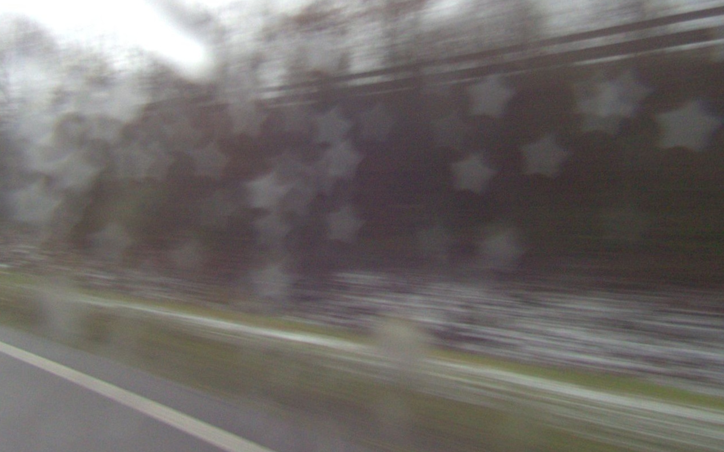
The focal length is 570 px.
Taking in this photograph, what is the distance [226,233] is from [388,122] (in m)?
5.19

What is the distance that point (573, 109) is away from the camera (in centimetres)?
957

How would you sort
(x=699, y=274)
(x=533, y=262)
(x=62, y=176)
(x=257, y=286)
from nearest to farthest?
(x=699, y=274) < (x=533, y=262) < (x=257, y=286) < (x=62, y=176)

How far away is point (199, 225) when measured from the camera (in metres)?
14.2

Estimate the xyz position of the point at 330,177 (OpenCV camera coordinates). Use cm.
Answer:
(-74, -110, 1326)

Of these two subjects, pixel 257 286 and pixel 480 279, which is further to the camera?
pixel 257 286

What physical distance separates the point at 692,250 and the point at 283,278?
7110 millimetres

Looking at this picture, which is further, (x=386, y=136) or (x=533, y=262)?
(x=386, y=136)

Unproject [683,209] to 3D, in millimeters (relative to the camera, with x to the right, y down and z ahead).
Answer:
(4960, -267, 9442)

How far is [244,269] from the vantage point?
41.4 feet

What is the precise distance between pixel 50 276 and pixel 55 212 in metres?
5.22

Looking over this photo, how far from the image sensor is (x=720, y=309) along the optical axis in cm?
757

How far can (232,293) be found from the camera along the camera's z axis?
38.9 feet

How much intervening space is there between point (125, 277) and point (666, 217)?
11895 millimetres

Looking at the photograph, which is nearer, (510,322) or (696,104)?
(510,322)

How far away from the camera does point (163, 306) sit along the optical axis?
1191cm

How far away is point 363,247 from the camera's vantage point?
11902 mm

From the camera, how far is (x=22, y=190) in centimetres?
2209

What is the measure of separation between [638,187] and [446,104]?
362cm

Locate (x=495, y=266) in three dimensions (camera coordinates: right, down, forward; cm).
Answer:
(226, 66, 1005)

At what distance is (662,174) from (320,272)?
6446 mm

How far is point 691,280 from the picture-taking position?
815 centimetres

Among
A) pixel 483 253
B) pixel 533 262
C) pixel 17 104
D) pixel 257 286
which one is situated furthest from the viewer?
pixel 17 104
